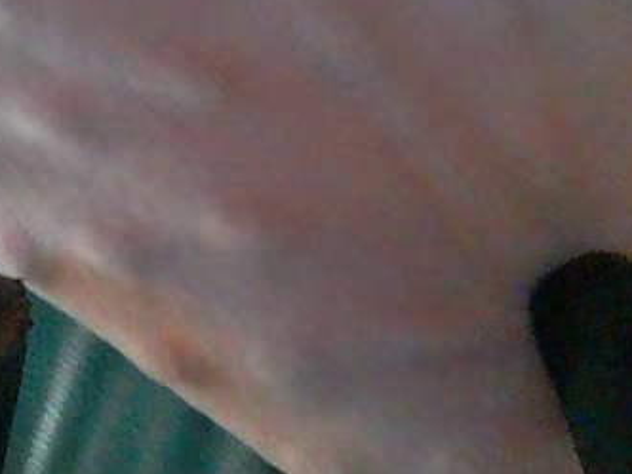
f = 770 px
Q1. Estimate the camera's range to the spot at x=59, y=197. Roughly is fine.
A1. around 9 cm

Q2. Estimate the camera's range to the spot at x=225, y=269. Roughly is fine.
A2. around 9 cm

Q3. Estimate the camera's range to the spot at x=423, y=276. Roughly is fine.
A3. around 9 cm

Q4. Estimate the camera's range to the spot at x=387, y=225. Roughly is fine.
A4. around 9 cm

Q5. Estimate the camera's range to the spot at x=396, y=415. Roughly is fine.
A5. around 10 cm

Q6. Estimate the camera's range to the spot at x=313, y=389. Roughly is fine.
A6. around 10 cm

